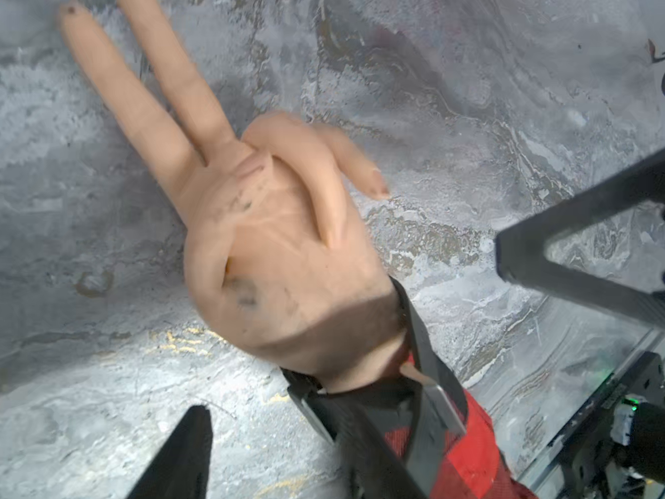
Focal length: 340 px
Would you say point (331, 270) or point (492, 397) is farther from the camera?
Answer: point (492, 397)
in the picture how much farther away point (558, 85) is than point (476, 84)
Report lengths in centimetres. Just the number.
Answer: 7.0
Estimate the real-world distance between point (161, 74) and point (492, 397). Report lengths in centimetres. Just the number.
Answer: 30.1
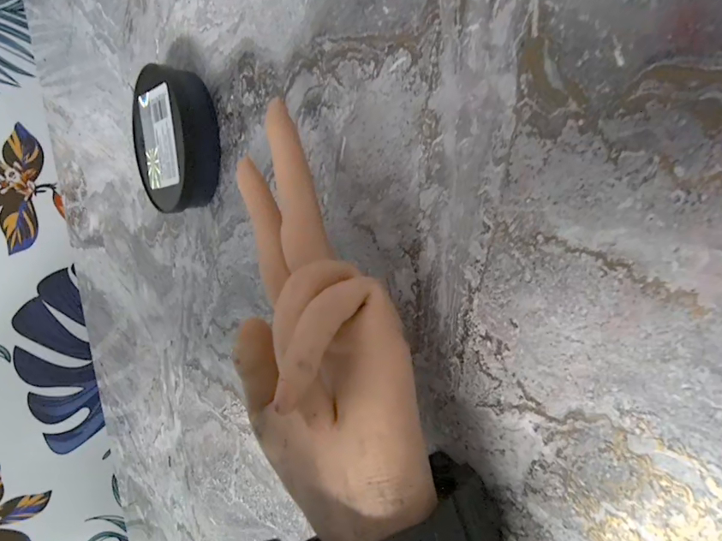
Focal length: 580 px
Would you say point (574, 520) or point (77, 360) is farther from the camera?
Answer: point (77, 360)
in the picture how much farther away point (169, 277) is than point (532, 360)
Report lengths in centimetres. Just the number.
Answer: 25.6
Estimate the real-world distance between point (12, 72) and point (574, 520). Report lengths in centimetres. Just the number.
Answer: 74.8
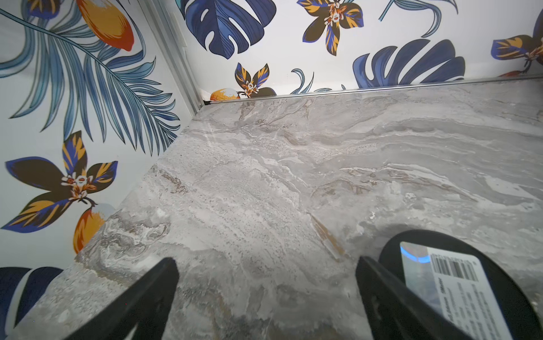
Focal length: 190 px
Would you say point (163, 18) or point (256, 238) is farther from the camera?
Answer: point (163, 18)
in the picture how much farther away point (161, 212) is than point (461, 265)
Report lengths in centimetres. Just the number.
Answer: 11.8
Estimate the real-world distance between point (202, 71) and point (479, 82). Report lengths in centimetres. Just the number.
Answer: 54.2
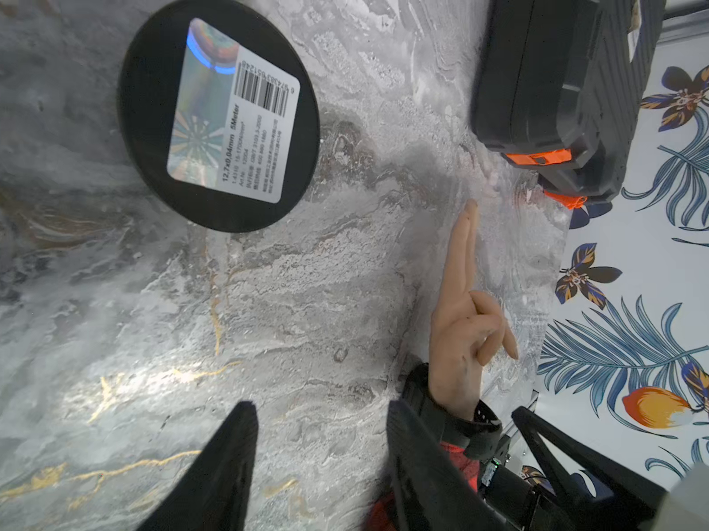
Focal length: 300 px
Would you say point (280, 403) or point (236, 263) is farther from the camera?
Answer: point (280, 403)
in the picture how much farther away point (533, 146) is than point (370, 42)
Report lengths in centimetres. Just the number.
Answer: 9.0
Estimate the real-world distance between point (305, 268) and point (236, 263). Report lengths in centimetres. Just the number.
Answer: 4.4
